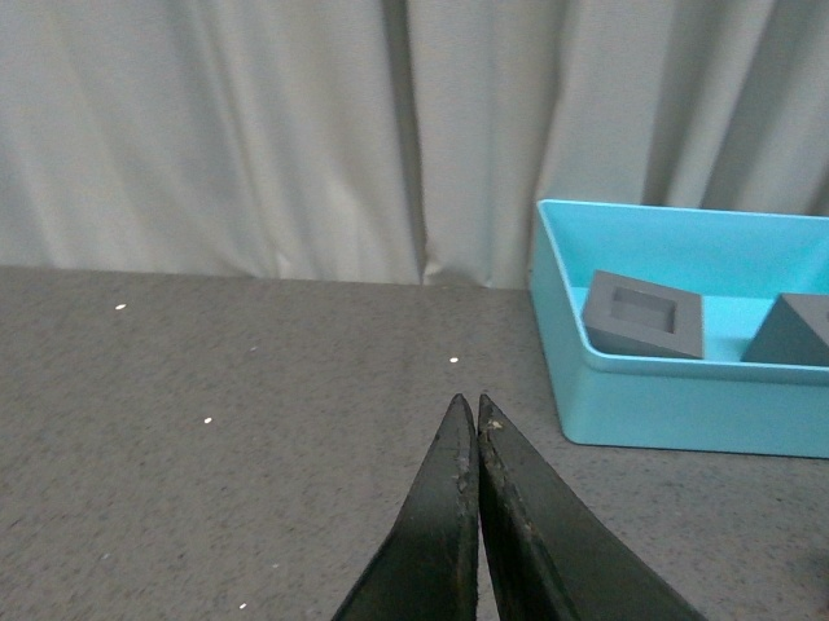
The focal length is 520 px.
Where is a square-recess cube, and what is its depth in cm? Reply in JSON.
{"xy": [635, 317], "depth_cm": 41.5}
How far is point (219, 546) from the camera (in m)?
0.333
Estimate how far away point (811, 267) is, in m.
0.562
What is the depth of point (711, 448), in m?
0.400
